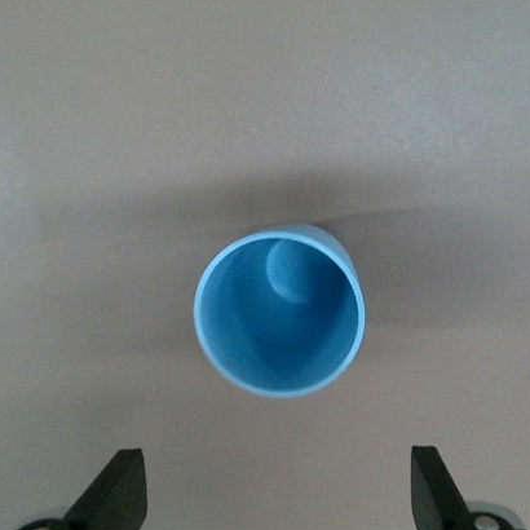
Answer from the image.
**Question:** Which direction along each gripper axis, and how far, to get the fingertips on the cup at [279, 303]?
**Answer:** left by 8 mm, then up by 24 mm, then forward by 169 mm

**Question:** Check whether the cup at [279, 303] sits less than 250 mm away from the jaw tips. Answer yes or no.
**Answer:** yes

